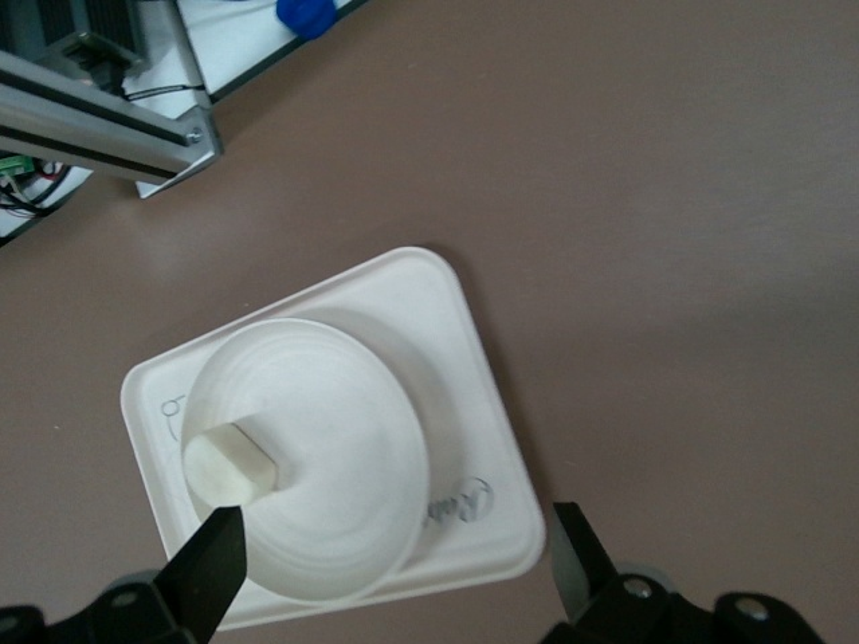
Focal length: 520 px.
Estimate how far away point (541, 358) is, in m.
0.319
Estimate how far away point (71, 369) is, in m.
0.459
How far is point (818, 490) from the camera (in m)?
0.273
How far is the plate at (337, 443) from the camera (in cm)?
36.5
